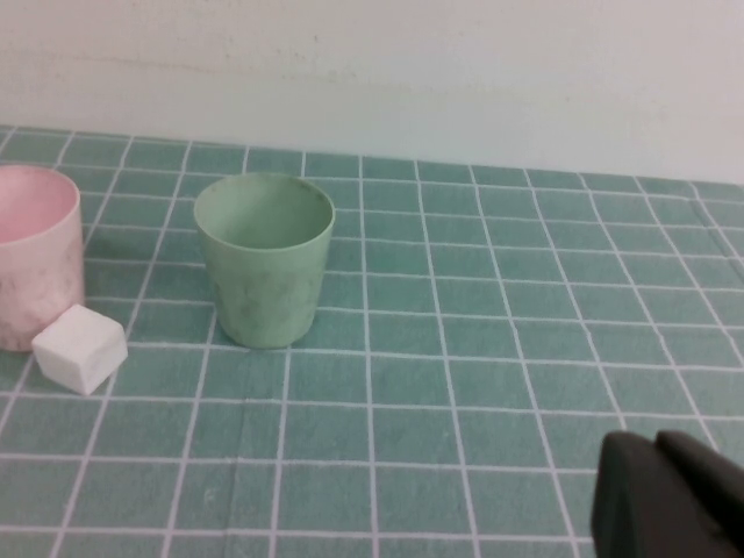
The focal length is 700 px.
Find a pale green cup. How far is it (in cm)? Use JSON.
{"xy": [265, 255], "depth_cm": 36.7}
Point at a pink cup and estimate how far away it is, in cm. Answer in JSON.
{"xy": [35, 258], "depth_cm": 36.8}
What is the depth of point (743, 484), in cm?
9.2
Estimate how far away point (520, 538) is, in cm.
35.4
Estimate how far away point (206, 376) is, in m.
0.416
